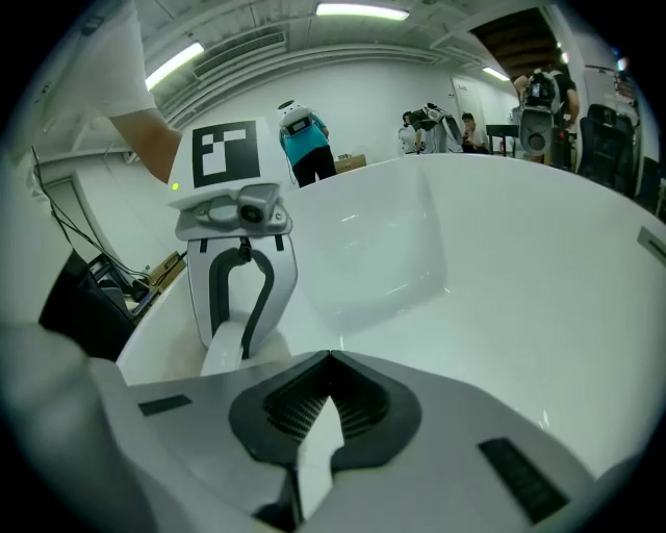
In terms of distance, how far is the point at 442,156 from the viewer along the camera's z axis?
0.357m

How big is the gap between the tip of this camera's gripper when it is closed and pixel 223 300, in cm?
10.2

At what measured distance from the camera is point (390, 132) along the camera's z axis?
2.275 meters

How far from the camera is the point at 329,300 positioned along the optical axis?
594 mm

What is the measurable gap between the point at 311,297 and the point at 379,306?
10.08 inches

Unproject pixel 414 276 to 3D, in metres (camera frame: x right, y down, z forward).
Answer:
(0.303, 0.020, 0.569)

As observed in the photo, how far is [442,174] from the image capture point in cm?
37.9

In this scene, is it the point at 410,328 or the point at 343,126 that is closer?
the point at 410,328

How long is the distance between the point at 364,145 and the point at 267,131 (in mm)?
1673

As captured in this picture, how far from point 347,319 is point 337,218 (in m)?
0.367

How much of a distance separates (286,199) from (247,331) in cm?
48.4

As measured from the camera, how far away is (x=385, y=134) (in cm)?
228.7

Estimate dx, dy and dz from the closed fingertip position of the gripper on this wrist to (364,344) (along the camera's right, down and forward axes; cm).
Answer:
(10.2, 18.6, 38.1)

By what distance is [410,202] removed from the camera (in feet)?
1.718

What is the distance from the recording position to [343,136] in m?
2.237

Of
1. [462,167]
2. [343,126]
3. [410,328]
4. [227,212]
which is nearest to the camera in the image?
[227,212]

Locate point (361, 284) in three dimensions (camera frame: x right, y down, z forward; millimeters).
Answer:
(98, 51, 586)

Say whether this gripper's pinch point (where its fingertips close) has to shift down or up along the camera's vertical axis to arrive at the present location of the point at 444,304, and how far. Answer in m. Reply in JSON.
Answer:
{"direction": "down", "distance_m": 0.058}

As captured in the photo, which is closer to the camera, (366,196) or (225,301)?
(225,301)

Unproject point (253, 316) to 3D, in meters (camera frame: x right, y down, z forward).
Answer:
(-0.075, 0.042, 0.133)

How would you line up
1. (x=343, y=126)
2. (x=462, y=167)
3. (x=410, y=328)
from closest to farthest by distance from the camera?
(x=462, y=167)
(x=410, y=328)
(x=343, y=126)

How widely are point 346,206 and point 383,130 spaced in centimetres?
301.6

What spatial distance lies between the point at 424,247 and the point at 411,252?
2.01 inches

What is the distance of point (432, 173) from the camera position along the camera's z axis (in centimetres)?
41.7

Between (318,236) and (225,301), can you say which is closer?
(225,301)

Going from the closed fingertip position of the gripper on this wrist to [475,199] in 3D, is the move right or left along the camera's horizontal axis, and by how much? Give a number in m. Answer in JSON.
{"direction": "right", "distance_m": 0.359}

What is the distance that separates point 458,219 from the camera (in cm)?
37.4
